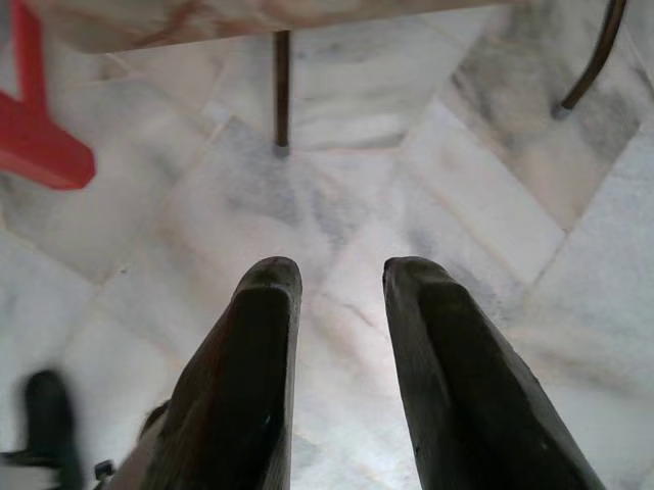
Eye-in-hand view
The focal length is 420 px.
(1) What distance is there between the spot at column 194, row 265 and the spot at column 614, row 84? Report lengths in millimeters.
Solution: About 754 mm.
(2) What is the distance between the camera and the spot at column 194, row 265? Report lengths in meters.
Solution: About 0.634 m.
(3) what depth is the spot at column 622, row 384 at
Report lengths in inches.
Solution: About 26.0 in.
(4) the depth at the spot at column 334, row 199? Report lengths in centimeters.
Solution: About 65.2 cm.
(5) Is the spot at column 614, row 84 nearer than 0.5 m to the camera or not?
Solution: No.
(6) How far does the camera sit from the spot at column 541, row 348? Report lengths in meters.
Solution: About 0.657 m.
